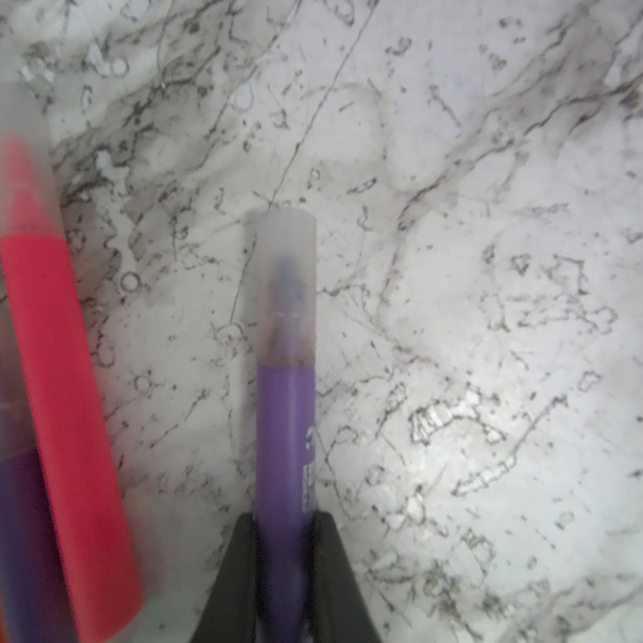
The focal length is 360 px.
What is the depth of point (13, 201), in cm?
8.9
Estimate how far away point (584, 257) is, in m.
0.098
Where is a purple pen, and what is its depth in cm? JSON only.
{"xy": [284, 507], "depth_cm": 8.2}
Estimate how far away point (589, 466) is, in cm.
9.8
